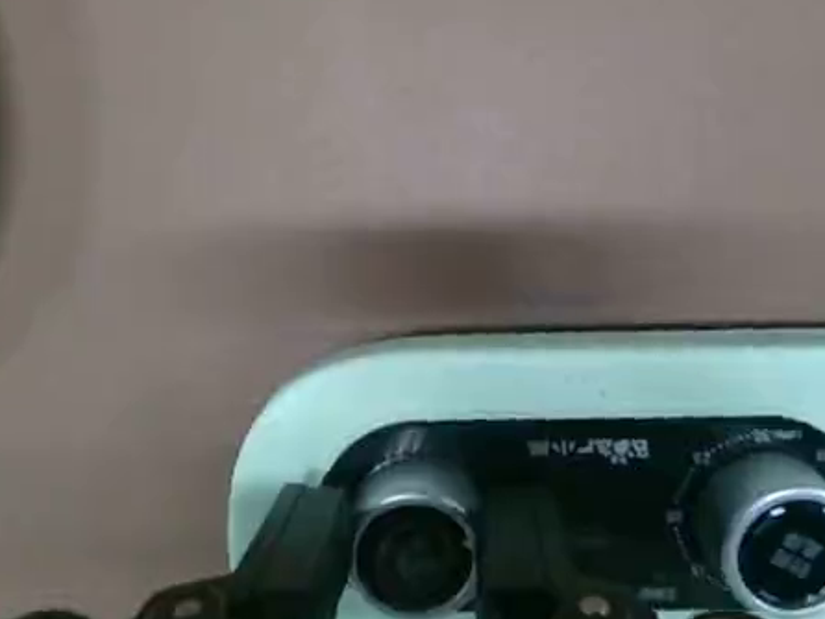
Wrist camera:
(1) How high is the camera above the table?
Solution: ~8.9 inches
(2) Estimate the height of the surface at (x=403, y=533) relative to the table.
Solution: ~3.0 inches
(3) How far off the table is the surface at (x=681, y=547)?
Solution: ~2.3 inches
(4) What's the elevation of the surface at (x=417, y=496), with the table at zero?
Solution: ~2.9 inches
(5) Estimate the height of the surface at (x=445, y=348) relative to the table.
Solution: ~2.1 inches
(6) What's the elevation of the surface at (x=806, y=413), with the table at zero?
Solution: ~2.2 inches
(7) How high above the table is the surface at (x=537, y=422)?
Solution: ~2.2 inches
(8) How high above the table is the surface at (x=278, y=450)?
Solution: ~2.2 inches
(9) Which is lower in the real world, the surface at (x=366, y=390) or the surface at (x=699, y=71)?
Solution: the surface at (x=699, y=71)
